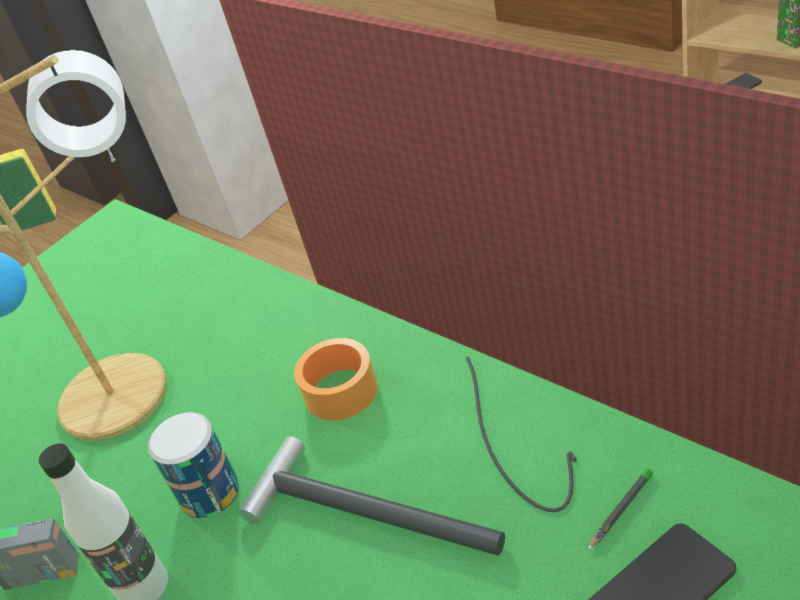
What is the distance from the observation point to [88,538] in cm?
100.1

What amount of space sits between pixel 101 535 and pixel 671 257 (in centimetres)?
88.4

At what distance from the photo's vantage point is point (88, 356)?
4.218 ft

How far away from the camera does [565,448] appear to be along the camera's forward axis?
1131 mm

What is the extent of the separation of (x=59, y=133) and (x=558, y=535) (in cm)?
66.2

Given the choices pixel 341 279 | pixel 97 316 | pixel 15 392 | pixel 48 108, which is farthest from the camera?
pixel 48 108

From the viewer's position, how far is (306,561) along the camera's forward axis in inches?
42.91

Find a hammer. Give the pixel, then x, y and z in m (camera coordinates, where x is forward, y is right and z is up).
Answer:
(359, 504), at (1.103, -0.045, -0.227)

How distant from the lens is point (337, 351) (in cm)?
127.5

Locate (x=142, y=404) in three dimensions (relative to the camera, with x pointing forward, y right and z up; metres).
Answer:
(1.307, -0.338, -0.137)

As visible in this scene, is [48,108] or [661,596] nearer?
[661,596]

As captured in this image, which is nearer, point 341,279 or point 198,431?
point 198,431

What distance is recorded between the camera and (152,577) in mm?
1077

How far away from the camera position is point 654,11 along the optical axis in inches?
120.15

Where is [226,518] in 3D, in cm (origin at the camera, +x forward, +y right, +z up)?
(115.6, -20.2, -25.4)

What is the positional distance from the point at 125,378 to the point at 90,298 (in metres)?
0.229

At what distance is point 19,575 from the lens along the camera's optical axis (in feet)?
3.703

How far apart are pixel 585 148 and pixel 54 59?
2.530 ft
